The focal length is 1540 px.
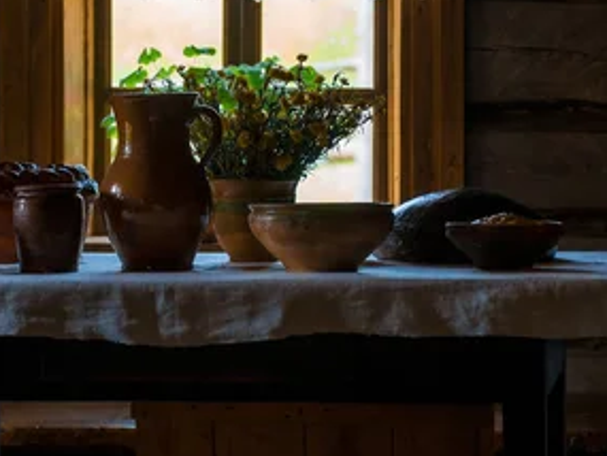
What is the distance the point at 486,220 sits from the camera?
286 cm

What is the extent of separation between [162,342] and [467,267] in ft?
2.12

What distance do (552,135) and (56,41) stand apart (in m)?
1.48

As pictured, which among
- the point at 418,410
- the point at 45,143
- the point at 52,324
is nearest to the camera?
the point at 52,324

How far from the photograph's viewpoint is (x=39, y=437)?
4.05 meters

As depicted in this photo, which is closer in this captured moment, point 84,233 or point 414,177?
point 84,233

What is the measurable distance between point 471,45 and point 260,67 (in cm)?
134

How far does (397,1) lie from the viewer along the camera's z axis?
180 inches

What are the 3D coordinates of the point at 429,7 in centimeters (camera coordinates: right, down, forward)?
(37, -64, 450)

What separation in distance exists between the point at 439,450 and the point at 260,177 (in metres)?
0.67

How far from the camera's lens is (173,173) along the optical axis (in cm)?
286

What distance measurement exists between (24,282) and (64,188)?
0.25 m

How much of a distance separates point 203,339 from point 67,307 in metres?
0.24

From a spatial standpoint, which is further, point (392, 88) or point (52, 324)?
point (392, 88)

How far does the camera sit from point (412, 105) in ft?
14.8

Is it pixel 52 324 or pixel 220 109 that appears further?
pixel 220 109

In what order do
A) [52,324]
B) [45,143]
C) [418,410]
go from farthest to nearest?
[45,143] → [418,410] → [52,324]

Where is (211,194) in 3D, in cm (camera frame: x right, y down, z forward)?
(-18, -6, 298)

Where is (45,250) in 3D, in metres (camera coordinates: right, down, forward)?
(-0.47, 0.04, 2.80)

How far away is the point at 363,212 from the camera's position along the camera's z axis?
2.76m

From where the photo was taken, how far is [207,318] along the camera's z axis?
260cm

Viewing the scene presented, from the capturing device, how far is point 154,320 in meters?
2.60

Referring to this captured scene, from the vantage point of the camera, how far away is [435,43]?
4510mm
